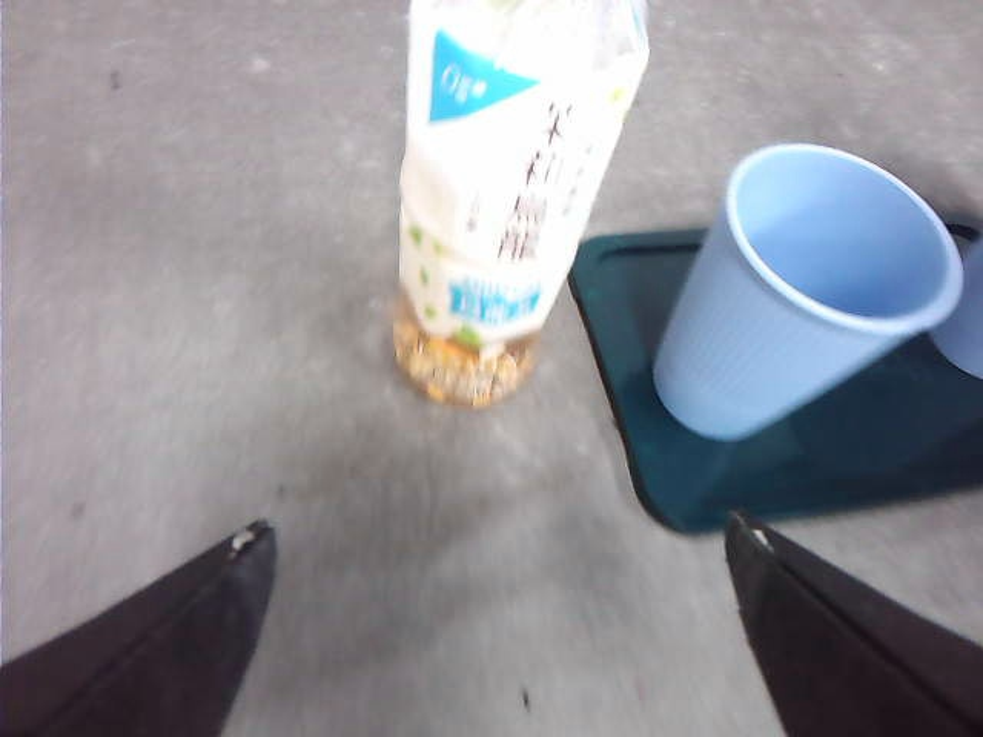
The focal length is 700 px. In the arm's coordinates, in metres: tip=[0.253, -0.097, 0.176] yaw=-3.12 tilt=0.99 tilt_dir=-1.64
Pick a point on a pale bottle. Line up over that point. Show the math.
Pale bottle: pixel (507, 201)
Where the gripper would land: (447, 711)
Gap right in the image: about 0.003 m
Gap up in the image: about 0.113 m
Image right, in the arm's axes = (cos(yaw), sin(yaw)) = (cos(-3.12), sin(-3.12)) = (-1.000, -0.022)
Image up, in the arm's axes = (-sin(yaw), cos(yaw)) = (0.022, -1.000)
Move = gap right * image right + gap up * image up = 0.003 * (-1.000, -0.022) + 0.113 * (0.022, -1.000) = (-0.001, -0.113) m
Goal = tip + move = (0.253, -0.097) + (-0.001, -0.113) = (0.252, -0.210) m
Length of the move = sqrt((-0.001)^2 + (-0.113)^2) = 0.113 m
Lined up to begin with (within 0.02 m)? 0.113 >= 0.02, so no
